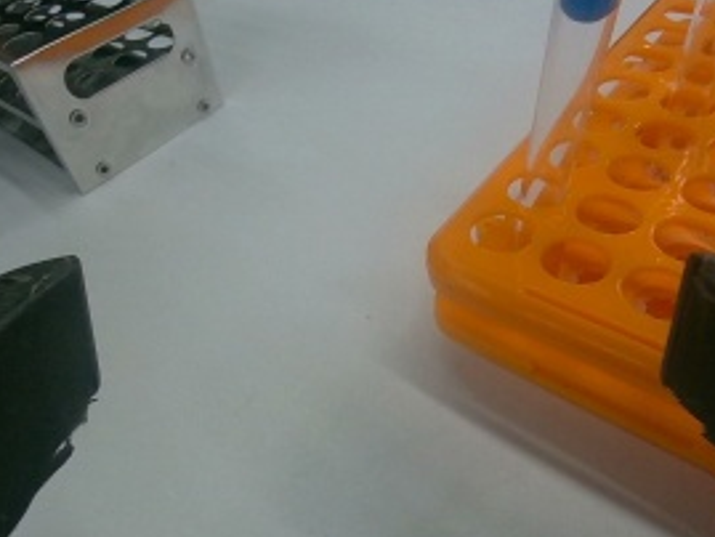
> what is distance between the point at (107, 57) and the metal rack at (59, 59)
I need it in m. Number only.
0.033
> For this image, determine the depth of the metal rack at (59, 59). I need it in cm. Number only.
26.4
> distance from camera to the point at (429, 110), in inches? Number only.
12.4
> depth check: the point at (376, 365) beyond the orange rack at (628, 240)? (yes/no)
Yes
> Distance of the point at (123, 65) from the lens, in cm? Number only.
29.7
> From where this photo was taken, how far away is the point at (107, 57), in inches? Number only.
11.5
